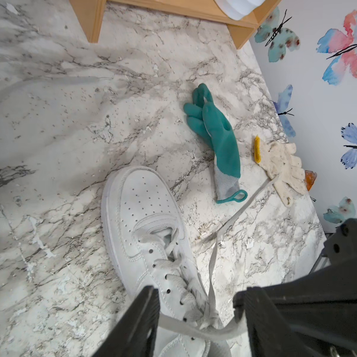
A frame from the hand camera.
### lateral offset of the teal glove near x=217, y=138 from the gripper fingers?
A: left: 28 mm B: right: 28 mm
B: right: 28 mm

